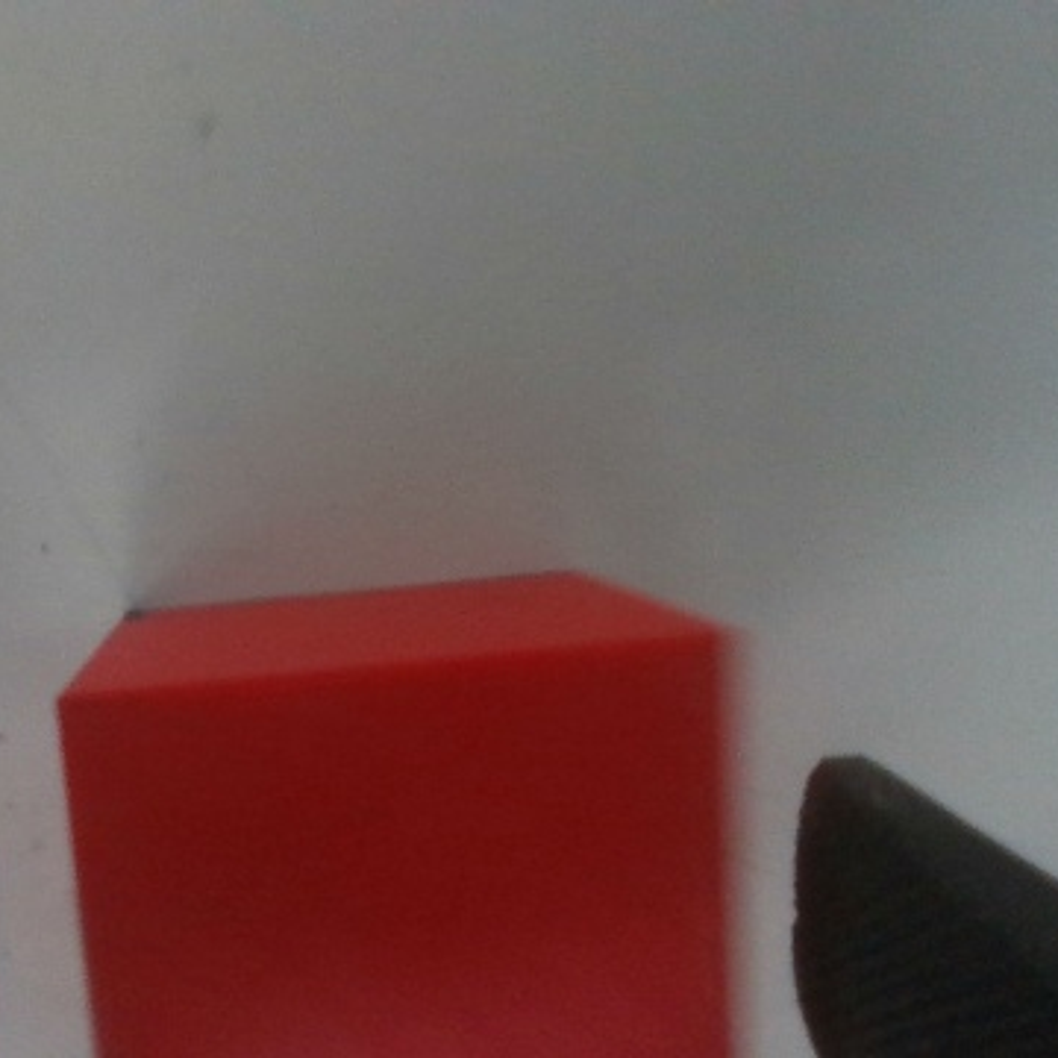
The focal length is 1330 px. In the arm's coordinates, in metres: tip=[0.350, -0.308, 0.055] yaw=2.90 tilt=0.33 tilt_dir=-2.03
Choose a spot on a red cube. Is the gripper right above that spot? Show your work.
Red cube: pixel (392, 806)
Going straight down, the gripper lands at: (403, 855)
Gap right in the picture ≈ -0.001 m
Gap up in the picture ≈ 0.008 m
Picture right, in the arm's axes = (cos(yaw), sin(yaw)) = (cos(2.90), sin(2.90)) = (-0.971, 0.239)
Picture up, in the arm's axes = (-sin(yaw), cos(yaw)) = (-0.239, -0.971)
Move = gap right × picture right + gap up × picture up = -0.001 × (-0.971, 0.239) + 0.008 × (-0.239, -0.971) = (-0.001, -0.008) m
Goal = tip + move = (0.350, -0.308) + (-0.001, -0.008) = (0.349, -0.316) m
Length of the move = √((-0.001)² + (-0.008)²) = 0.008 m
Lined up (within 0.02 m)? 0.008 < 0.02, so yes
